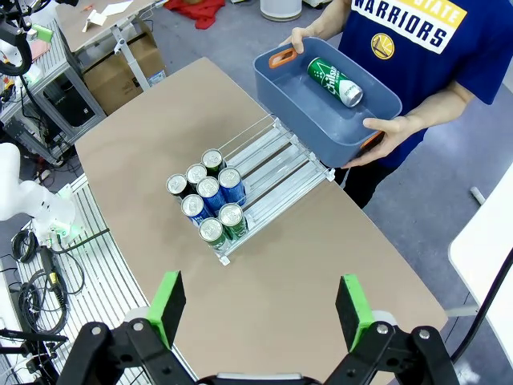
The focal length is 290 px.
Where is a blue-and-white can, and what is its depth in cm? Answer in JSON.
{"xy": [230, 180], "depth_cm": 64.3}
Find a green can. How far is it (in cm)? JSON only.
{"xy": [325, 74], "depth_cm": 59.5}
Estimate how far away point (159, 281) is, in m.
0.71
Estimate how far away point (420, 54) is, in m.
0.50
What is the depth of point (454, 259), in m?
0.67
